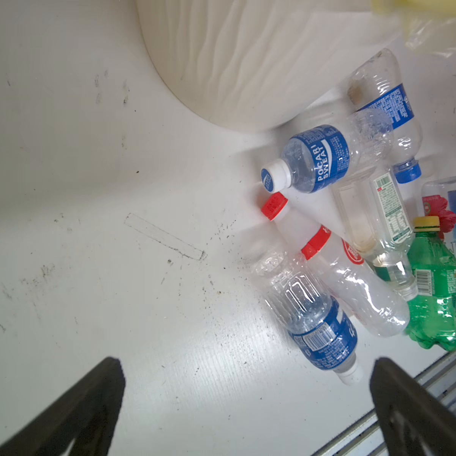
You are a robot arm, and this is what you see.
(1) If the image is covered over from the top downward, is the green bottle seen at (433, 292) hidden before the white-capped bottle seen at (319, 158)?
Solution: No
(2) After rotating the image 180 degrees, would the white-capped bottle seen at (319, 158) be shown higher than the green bottle seen at (433, 292)?
Solution: No
(3) If a robot that mixes up left and right were told to grab the one on the left in this view, which of the green bottle seen at (433, 292) or the white-capped bottle seen at (319, 158) would it grab?
Solution: The green bottle
(4) Sweeping your gaze from the left side of the picture, which of the green bottle seen at (433, 292) or the white-capped bottle seen at (319, 158) would you notice later?
Solution: The green bottle
